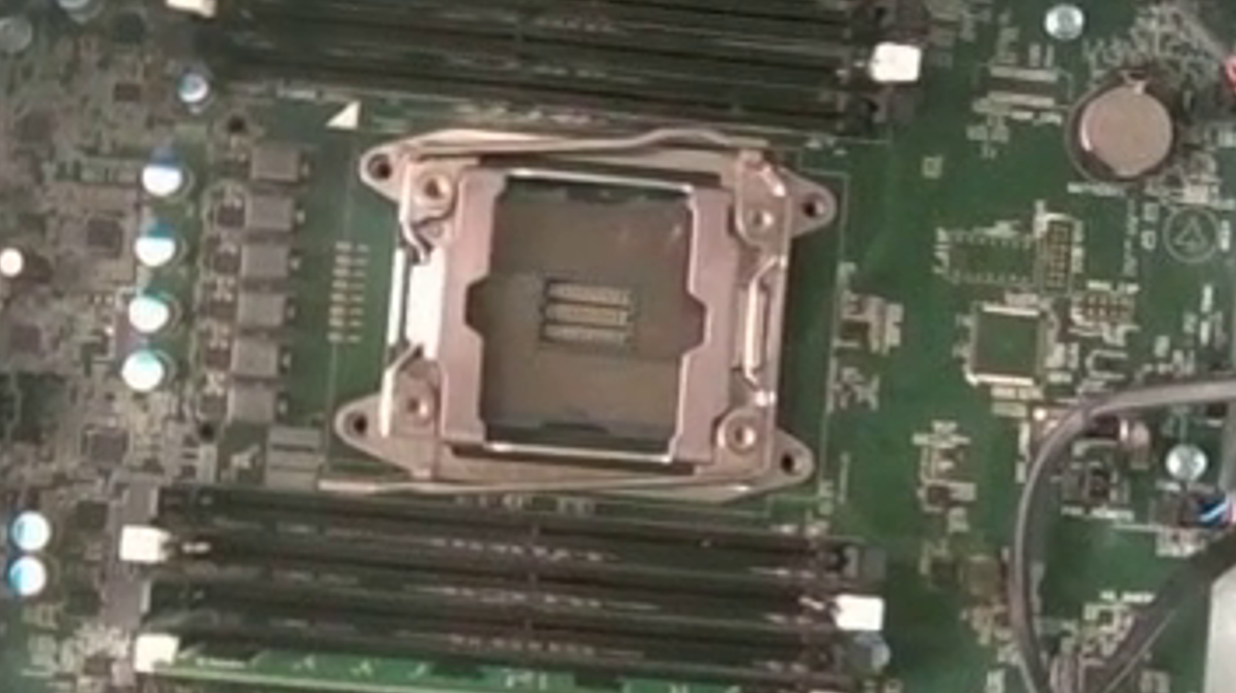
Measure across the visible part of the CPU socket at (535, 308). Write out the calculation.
True size ≈ 8.4 cm
Opposite edges: (393, 300), (781, 322)
Size in pixels = sqrt((781 - 393)^2 + (322 - 300)^2) = 389 px
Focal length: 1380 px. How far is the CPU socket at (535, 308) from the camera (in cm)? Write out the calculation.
Distance from the camera = focal length * true size / size in pixels = 1380 * 8.4 / 389 = 29.8 cm
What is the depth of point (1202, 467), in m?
0.304
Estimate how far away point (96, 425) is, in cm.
29.9
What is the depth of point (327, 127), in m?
0.301
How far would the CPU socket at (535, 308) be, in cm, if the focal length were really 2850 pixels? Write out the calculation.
Distance from the camera = focal length * true size / size in pixels = 2850 * 8.4 / 389 = 61.5 cm
